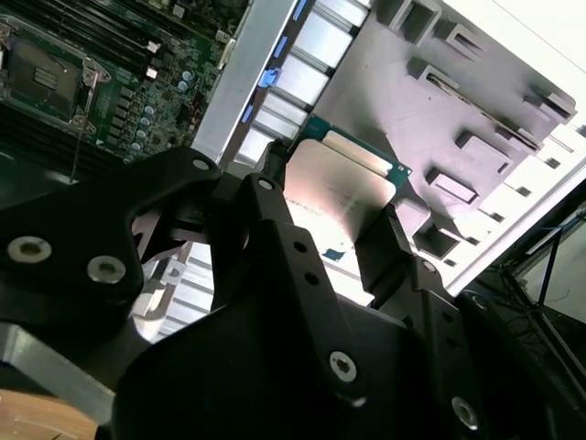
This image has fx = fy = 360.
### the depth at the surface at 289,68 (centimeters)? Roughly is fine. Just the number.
33

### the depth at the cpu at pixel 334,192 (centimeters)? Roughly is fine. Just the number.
15

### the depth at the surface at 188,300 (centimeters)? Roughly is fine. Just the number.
46

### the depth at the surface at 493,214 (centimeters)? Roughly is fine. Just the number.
42

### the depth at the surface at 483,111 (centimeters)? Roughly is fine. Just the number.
33

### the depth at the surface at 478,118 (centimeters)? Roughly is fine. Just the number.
35

